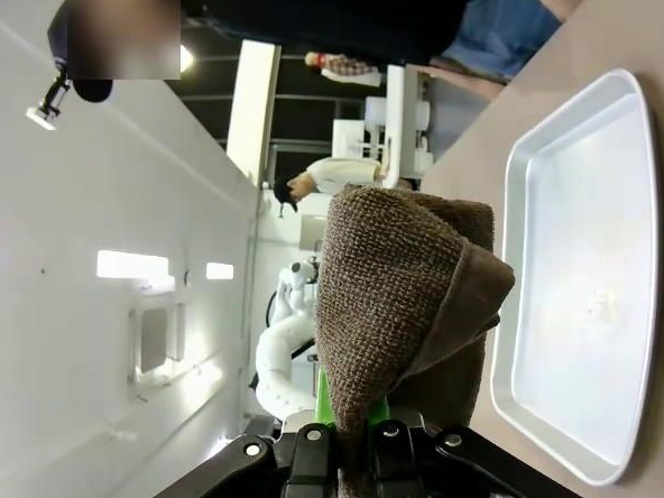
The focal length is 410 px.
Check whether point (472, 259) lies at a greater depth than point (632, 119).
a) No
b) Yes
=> a
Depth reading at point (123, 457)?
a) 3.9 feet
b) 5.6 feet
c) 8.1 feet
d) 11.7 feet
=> c
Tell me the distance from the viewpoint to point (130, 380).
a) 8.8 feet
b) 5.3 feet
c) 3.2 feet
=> a
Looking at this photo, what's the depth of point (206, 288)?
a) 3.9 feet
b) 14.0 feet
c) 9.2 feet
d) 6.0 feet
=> b
